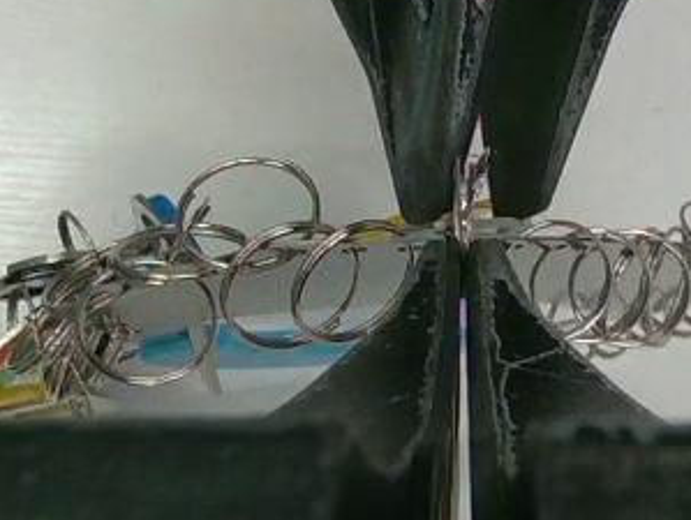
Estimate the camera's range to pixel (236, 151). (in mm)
290 millimeters.

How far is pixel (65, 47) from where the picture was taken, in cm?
27.8 centimeters.

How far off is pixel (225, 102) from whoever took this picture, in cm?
29.2 centimeters.

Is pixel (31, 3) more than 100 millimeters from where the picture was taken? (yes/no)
Yes.

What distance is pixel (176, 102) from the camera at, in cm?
28.6 centimeters.

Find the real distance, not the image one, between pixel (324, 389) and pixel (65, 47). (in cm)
21.9 centimeters.

